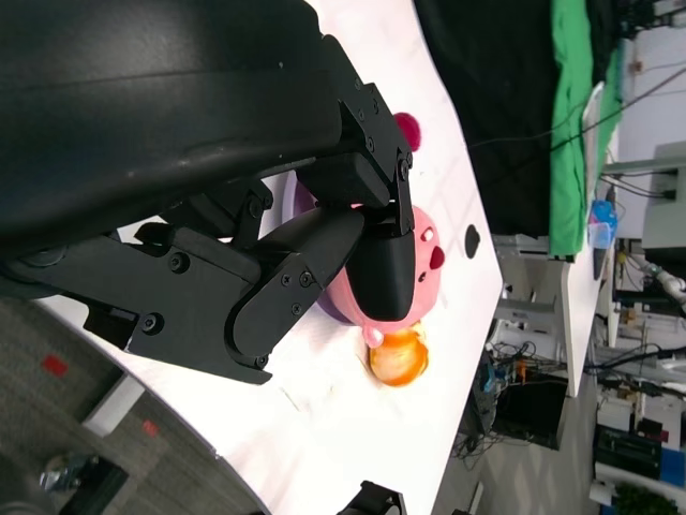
- What's farther from the viewpoint: the pink doll located at (429, 269) or the white table located at (323, 420)?
= white table
- Which is the far one, the orange-and-white toy located at (397, 359) or the spot at (537, 128)?
= spot at (537, 128)
- What's the camera depth reading for the spot at (315, 366), in cm? Just the number.
= 42.7
